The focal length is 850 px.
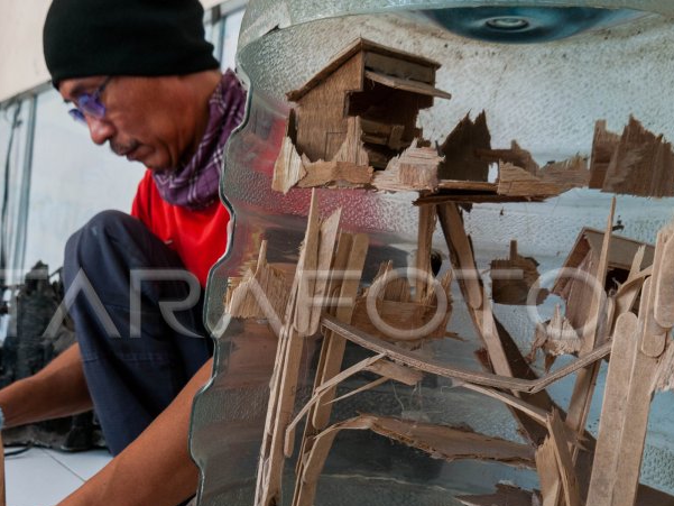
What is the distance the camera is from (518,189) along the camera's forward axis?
2.26 ft

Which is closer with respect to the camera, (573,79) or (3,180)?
(573,79)

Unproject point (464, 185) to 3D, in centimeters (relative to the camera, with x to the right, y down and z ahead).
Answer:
(9, -5, 66)

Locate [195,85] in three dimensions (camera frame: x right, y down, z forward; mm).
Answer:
(-200, -235, 1189)

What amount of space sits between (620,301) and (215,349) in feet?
1.09

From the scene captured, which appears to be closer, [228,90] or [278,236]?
[278,236]

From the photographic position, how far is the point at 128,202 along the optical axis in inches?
95.0

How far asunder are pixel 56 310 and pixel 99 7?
1164 millimetres

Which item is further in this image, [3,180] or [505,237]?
[3,180]

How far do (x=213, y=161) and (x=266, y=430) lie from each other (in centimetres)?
55

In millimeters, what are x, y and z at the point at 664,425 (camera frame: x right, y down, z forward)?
(342, 185, 953)

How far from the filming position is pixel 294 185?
68 centimetres

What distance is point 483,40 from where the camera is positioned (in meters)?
0.90

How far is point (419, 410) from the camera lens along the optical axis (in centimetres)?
109

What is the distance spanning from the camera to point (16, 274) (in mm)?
3317

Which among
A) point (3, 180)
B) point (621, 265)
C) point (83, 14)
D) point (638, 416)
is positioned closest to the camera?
point (638, 416)

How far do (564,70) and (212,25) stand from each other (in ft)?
4.19

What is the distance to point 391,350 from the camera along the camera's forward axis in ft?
2.19

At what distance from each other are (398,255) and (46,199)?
2.28 m

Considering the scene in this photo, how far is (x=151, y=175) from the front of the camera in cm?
137

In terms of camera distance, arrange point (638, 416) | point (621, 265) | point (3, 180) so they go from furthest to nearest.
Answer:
point (3, 180) → point (621, 265) → point (638, 416)

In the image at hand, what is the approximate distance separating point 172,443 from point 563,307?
0.43 metres

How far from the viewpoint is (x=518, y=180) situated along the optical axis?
2.20 ft
